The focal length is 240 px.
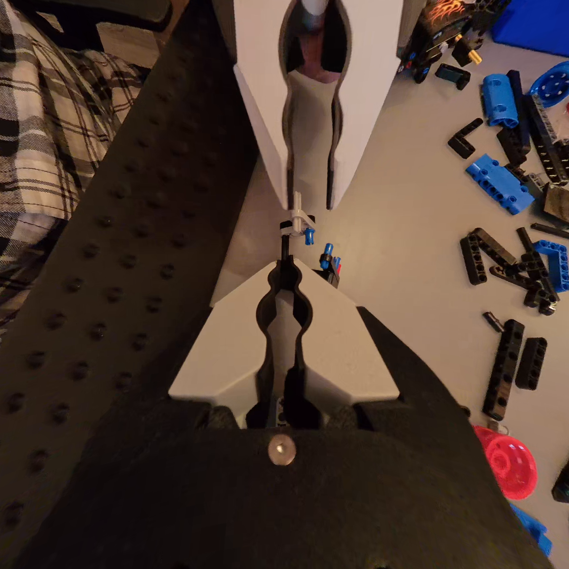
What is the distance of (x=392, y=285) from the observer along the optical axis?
178 mm

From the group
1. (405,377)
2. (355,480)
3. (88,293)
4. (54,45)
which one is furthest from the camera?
(54,45)

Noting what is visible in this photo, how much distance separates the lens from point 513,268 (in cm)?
18.5

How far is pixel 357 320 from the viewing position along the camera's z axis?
88 mm

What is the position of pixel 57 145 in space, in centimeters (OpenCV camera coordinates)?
(-17.1, -10.4, 17.9)

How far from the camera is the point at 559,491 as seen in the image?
0.148 m

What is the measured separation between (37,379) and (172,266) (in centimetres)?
8.8

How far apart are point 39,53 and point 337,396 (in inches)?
12.77

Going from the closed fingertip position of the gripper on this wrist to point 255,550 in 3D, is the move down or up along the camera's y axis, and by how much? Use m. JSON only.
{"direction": "down", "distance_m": 0.057}

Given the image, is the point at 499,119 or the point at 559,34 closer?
the point at 499,119

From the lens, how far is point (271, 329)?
6.37 inches

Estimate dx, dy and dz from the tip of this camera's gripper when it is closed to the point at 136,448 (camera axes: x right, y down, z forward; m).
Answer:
(-0.033, 0.051, -0.100)

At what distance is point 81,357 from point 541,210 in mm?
358

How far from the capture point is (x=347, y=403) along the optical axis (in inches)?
2.49

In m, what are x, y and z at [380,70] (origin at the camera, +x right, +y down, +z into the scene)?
(0.039, -0.088, 0.098)

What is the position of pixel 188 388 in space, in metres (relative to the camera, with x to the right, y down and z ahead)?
(-0.026, 0.028, 0.065)

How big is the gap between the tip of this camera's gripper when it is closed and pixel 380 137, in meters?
0.157

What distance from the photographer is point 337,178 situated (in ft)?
0.379

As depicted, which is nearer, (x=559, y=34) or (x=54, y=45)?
(x=54, y=45)

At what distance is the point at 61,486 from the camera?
0.114 metres

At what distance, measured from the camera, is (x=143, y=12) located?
13.56 inches

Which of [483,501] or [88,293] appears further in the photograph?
[88,293]

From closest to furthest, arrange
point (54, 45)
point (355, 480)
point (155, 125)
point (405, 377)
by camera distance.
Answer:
1. point (355, 480)
2. point (405, 377)
3. point (155, 125)
4. point (54, 45)

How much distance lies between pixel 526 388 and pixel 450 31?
30.2cm

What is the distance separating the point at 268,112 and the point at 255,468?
0.420 ft

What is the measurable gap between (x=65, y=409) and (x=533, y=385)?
28.2 centimetres

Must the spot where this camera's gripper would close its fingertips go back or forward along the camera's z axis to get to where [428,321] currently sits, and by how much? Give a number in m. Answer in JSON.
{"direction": "forward", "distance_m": 0.021}
